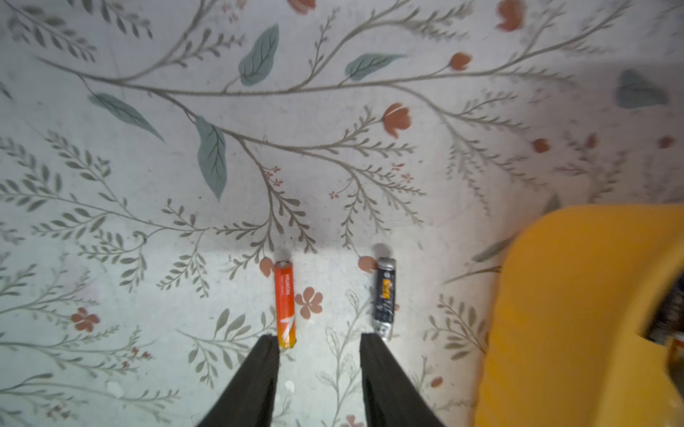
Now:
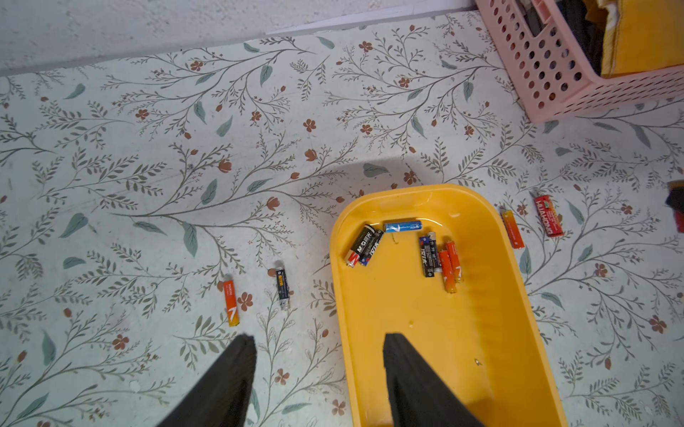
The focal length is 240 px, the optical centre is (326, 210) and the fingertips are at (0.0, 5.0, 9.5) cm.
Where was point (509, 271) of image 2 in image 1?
out of view
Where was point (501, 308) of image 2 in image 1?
out of view
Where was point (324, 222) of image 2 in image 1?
[492, 189]
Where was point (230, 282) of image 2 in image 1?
[288, 268]
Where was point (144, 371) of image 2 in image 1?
[128, 372]
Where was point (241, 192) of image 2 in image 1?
[331, 75]
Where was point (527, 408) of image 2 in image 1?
out of view
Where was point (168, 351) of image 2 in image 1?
[169, 351]
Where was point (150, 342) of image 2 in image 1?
[136, 331]
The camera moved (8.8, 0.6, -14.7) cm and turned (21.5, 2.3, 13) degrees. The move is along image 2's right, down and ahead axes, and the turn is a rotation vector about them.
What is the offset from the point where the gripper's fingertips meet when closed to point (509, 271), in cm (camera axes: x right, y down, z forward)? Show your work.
Same point in image 1: out of view, so can't triangulate
Estimated depth ≈ 21.5 cm
Right of the camera ≈ 16.6 cm
Down from the camera ≈ 5.1 cm
From the fingertips = (right, down, depth) - fingertips = (16.6, 5.1, 21.5) - (0.0, 5.0, 9.5) = (16.6, 0.1, 12.0) cm
Between the fingers? no
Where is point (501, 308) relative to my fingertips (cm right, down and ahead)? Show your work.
Same point in image 1: out of view, so can't triangulate
Estimated depth ≈ 22.5 cm
Right of the camera ≈ 16.6 cm
Down from the camera ≈ 8.6 cm
From the fingertips = (right, down, depth) - fingertips = (16.6, 8.6, 22.5) - (0.0, 5.0, 9.5) = (16.6, 3.6, 13.0) cm
Between the fingers? no
